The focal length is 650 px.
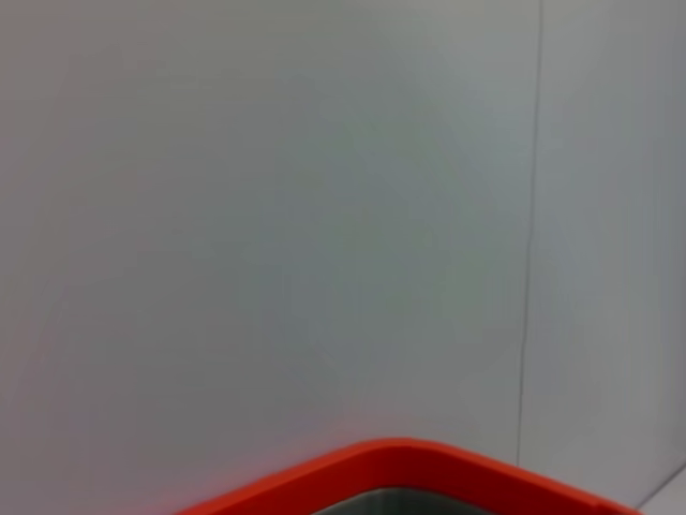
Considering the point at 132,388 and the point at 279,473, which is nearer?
the point at 132,388

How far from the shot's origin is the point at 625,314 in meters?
0.555

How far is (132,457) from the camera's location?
0.263 m

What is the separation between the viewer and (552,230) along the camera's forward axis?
0.454 m

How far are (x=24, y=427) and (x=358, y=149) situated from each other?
18.8cm

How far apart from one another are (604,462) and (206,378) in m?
0.422

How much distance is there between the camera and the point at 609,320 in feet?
1.756

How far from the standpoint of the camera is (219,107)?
265mm

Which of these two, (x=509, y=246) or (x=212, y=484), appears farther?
(x=509, y=246)

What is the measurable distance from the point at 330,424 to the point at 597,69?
0.316 metres

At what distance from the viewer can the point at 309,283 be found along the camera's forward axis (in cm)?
31.1

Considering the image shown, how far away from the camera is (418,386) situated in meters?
0.379

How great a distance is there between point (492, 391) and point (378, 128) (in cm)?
20.2

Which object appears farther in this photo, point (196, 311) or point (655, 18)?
point (655, 18)

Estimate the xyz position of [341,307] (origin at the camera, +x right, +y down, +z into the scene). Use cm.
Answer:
(0.3, 2.3, 32.8)

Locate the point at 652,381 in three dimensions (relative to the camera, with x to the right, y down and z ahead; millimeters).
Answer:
(296, 112, 617)

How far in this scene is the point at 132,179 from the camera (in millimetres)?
245

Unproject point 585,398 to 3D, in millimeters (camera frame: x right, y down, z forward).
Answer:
(199, 109, 525)

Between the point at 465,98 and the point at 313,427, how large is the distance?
199mm

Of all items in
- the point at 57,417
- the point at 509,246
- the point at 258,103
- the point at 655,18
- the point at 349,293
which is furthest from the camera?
the point at 655,18

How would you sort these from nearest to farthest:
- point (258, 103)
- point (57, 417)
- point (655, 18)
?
point (57, 417)
point (258, 103)
point (655, 18)

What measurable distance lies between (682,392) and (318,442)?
0.502 metres

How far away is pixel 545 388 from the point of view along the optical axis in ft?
1.566
